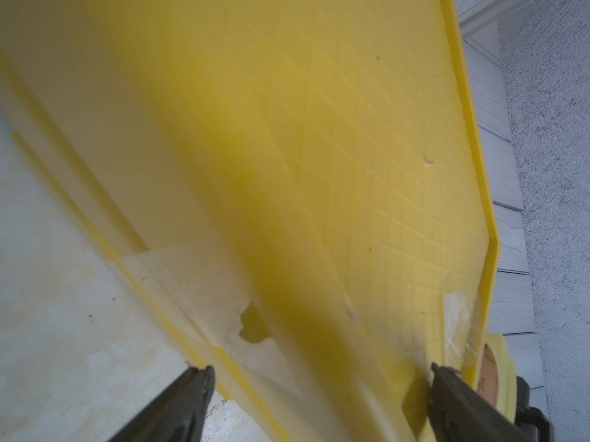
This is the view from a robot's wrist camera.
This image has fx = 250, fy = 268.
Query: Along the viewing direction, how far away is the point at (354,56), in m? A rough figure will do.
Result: 0.07 metres
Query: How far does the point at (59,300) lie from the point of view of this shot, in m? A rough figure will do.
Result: 0.18 metres
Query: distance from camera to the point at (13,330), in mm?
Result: 168 millimetres
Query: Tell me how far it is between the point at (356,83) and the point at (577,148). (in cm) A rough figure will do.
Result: 57 centimetres
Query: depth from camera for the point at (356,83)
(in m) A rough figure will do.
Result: 0.07 metres
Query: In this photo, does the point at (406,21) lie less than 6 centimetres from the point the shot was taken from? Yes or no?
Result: no
